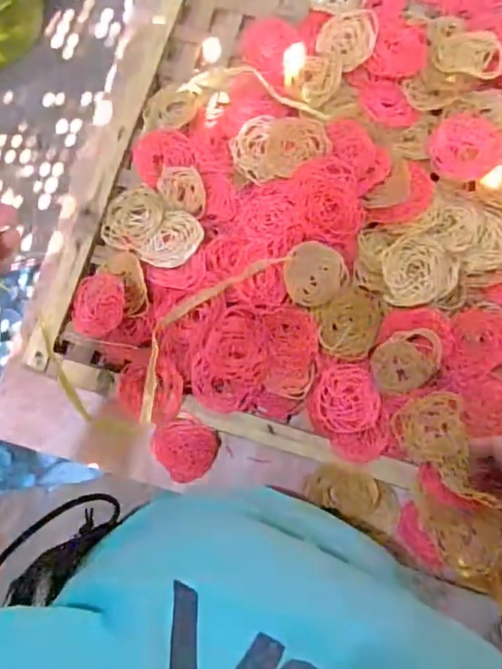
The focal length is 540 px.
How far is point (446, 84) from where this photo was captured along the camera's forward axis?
55.1 cm

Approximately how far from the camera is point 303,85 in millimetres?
555

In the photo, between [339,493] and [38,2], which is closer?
[339,493]

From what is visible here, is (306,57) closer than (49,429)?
No

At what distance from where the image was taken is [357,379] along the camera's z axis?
1.729ft

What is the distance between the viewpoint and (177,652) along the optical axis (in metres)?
0.247

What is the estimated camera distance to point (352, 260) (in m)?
0.521

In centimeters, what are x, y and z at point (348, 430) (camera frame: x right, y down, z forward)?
(8.9, 8.7, 52.2)

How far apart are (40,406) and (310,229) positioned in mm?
312

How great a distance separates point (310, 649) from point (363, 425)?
0.885 feet

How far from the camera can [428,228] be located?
517 mm

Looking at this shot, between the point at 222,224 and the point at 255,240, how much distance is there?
0.042 m

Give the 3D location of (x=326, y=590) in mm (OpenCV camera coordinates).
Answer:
(41, 144, 326)

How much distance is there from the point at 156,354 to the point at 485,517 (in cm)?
32.8

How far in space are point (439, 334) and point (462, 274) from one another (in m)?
0.062

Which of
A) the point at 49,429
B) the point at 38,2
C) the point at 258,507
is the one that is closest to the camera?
the point at 258,507

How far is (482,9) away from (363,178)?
0.873 feet

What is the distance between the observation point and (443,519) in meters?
0.526

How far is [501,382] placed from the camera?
0.526 meters

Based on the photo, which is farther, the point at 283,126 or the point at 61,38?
the point at 61,38

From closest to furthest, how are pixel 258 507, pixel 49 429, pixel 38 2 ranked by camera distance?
1. pixel 258 507
2. pixel 49 429
3. pixel 38 2

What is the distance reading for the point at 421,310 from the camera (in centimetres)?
52.6

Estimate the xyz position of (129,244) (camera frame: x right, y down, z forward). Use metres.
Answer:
(-0.124, -0.091, 0.527)
